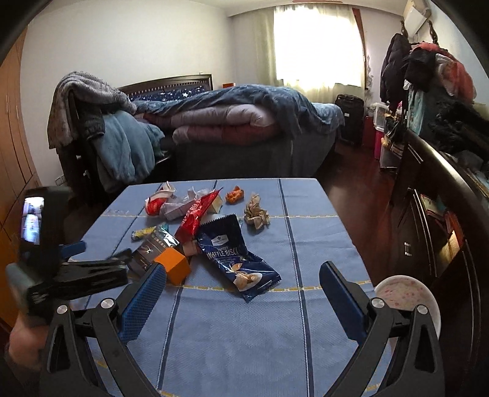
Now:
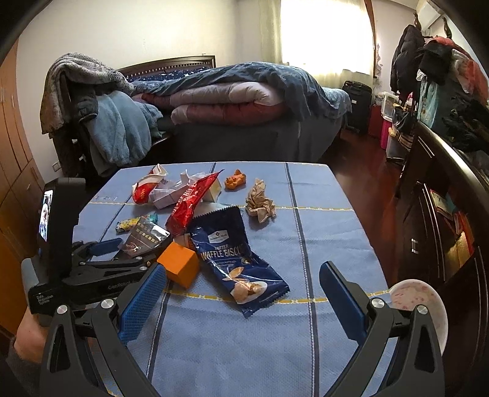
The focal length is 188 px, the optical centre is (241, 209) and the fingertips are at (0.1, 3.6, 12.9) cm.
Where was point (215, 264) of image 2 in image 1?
[219, 261]
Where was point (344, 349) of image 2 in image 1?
[334, 331]
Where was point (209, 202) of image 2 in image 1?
[212, 213]
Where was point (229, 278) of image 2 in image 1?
[231, 271]
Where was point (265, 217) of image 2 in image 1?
[260, 224]
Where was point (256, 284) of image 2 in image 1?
[253, 274]
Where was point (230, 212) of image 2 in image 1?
[229, 219]
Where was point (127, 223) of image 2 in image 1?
[141, 232]
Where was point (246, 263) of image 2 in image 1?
[244, 260]
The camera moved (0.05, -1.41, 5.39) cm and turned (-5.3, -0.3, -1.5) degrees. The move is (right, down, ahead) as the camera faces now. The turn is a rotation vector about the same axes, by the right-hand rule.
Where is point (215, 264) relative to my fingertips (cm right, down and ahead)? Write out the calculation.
In image 1: (219, 261)
Lens distortion: small
Without the rotation = (219, 261) rotated by (5.3, 0.3, 1.5) degrees = (219, 242)
Shift in y = 242 - 264 = -22 px
Pixels from centre = 242 - 209 = 33 px
Depth = (focal length × move down - pixels from centre × move ahead) / shift = (188 × (-1.41) - 33 × 5.39) / (-22) = (-265.08 - 177.87) / (-22) = -442.95 / (-22) = 20.1 cm
Right of the camera ≈ -2.9 cm
Down from the camera ≈ 6.0 cm
Offset = (right, down, depth) - fingertips = (-2.9, 6.0, 20.1) - (0.1, 3.6, 12.9) = (-3.0, 2.4, 7.2) cm
Is that point where the fingertips would close? no
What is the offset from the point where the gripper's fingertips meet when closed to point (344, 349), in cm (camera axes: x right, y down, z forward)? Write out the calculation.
In image 1: (334, 331)
Lens distortion: too large to triangulate
Depth ≈ 13.1 cm
Right of the camera ≈ 10.6 cm
Down from the camera ≈ 14.4 cm
Offset = (right, down, depth) - fingertips = (10.6, 14.4, 13.1) - (0.1, 3.6, 12.9) = (10.5, 10.8, 0.2) cm
Is that point where the fingertips would close? no
